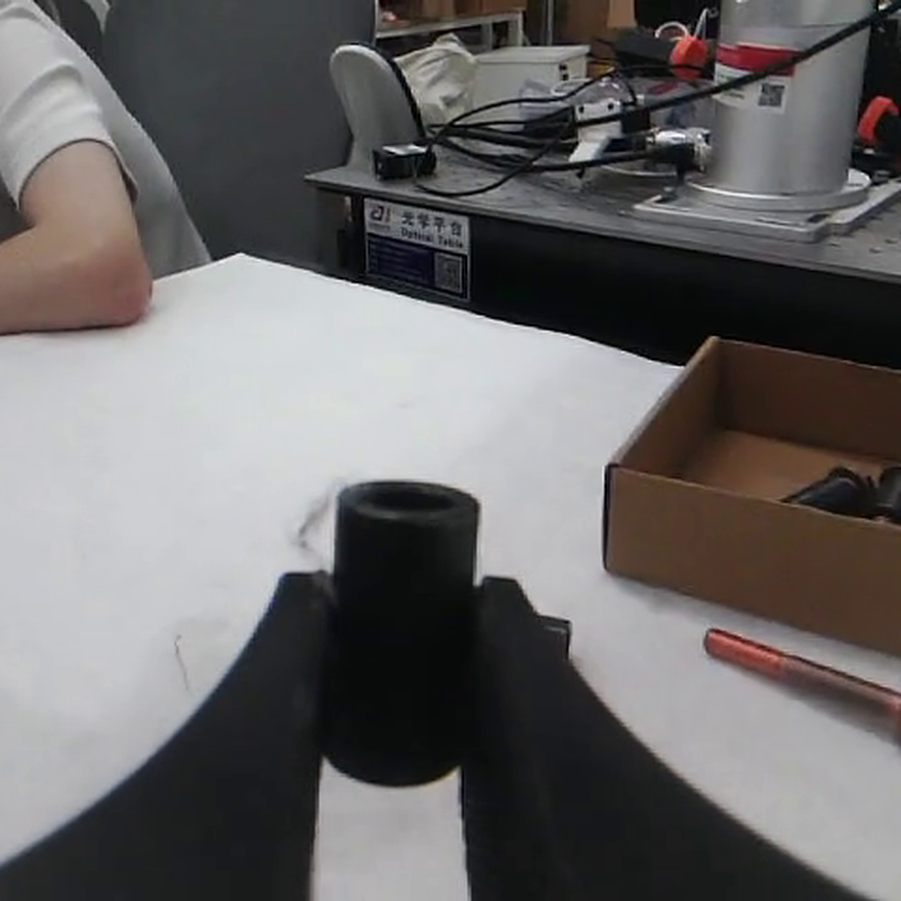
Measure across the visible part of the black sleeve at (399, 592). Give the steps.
Physical size: about 3.4 cm
Opposite edges: (390, 785), (405, 481)
Apparent size = sqrt((405 - 390)^2 + (785 - 481)^2) = 304 px
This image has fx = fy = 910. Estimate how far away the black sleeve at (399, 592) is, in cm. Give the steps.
Depth = focal length * physical size / apparent size = 910 * 3.4 / 304 = 10.2 cm
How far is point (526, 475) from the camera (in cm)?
43.3
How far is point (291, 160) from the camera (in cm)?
114.2
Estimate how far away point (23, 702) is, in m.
0.314
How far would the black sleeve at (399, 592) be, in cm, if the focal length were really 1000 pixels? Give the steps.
Depth = focal length * physical size / apparent size = 1000 * 3.4 / 304 = 11.2 cm
